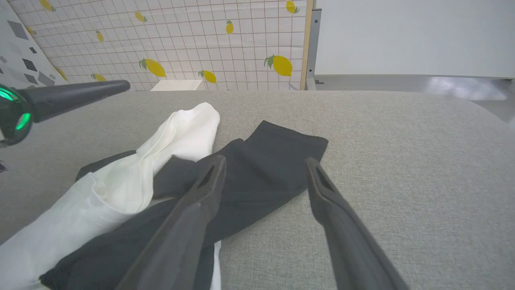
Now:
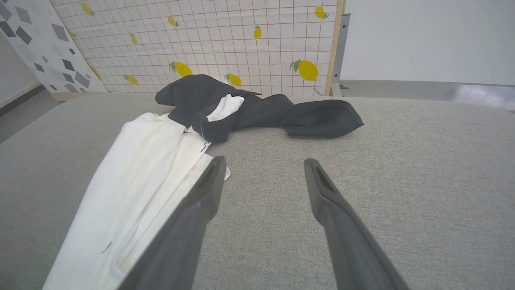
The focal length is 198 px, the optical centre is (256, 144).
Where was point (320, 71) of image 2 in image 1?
[295, 66]
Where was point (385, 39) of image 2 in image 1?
[355, 34]
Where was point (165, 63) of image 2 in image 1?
[135, 60]
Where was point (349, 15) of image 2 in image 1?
[320, 10]
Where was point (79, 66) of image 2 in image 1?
[42, 66]
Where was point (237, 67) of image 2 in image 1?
[211, 63]
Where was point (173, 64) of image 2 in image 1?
[143, 61]
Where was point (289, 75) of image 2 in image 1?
[264, 71]
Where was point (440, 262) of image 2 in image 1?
[396, 246]
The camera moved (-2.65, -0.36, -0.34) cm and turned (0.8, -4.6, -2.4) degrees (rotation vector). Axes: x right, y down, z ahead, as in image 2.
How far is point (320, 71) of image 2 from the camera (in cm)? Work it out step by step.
In image 1: (295, 66)
Lens distortion: small
Without the rotation = (295, 66) rotated by (-0.8, 4.6, 2.4) degrees = (315, 70)
Shift in x = 315 - 320 = -5 px, too small to triangulate
Depth by eye ≈ 76.9 cm
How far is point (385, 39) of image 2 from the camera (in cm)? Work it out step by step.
In image 1: (355, 34)
Lens distortion: small
Without the rotation = (355, 34) rotated by (-0.8, 4.6, 2.4) degrees = (380, 37)
Shift in x = 380 - 385 = -5 px, too small to triangulate
Depth by eye ≈ 79.0 cm
